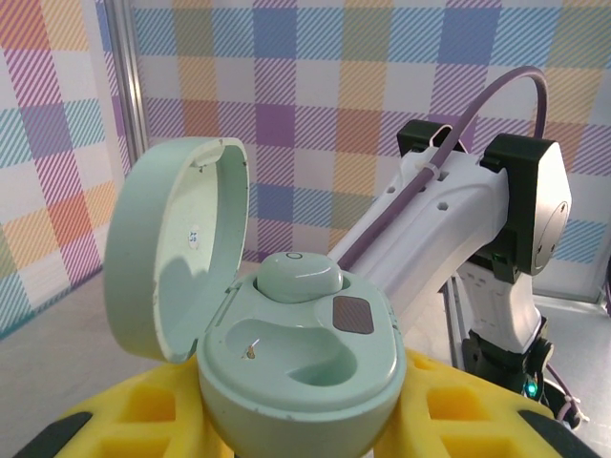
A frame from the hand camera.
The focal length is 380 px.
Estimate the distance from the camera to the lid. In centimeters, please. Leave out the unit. 8
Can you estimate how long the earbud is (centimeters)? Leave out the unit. 2
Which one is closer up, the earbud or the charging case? charging case
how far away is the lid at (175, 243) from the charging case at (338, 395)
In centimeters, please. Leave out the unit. 5
